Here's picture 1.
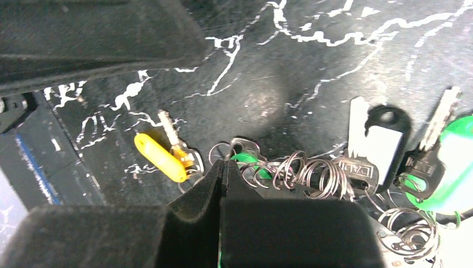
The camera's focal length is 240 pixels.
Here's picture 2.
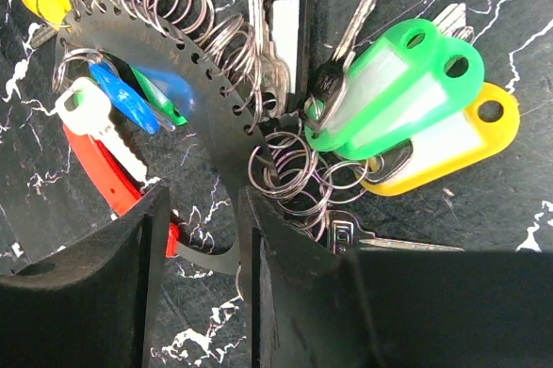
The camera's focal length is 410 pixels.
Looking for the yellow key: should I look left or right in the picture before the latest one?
left
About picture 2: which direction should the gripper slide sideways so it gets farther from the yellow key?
left
